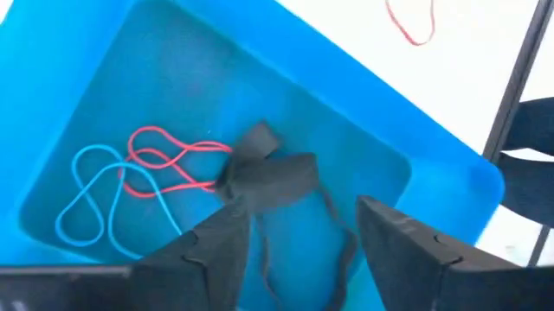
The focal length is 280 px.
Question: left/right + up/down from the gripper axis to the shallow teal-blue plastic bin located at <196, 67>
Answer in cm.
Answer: 6.2 cm to the left, then 4.9 cm up

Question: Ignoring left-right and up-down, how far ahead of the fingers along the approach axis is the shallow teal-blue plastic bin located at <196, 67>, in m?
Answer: 0.085 m

